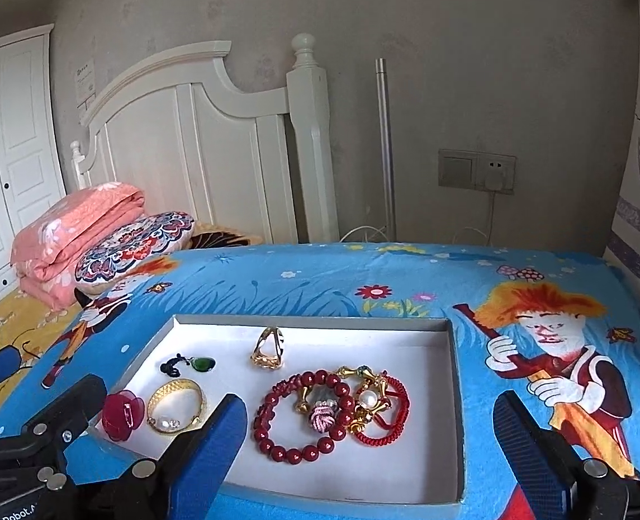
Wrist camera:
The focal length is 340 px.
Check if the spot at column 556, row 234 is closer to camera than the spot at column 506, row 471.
Nope
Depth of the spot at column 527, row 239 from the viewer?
69.7 cm
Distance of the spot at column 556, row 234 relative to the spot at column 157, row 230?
98.1 cm
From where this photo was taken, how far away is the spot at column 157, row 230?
83.8 cm
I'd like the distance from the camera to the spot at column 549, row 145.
59.6 cm
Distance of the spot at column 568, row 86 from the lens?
51.9 cm
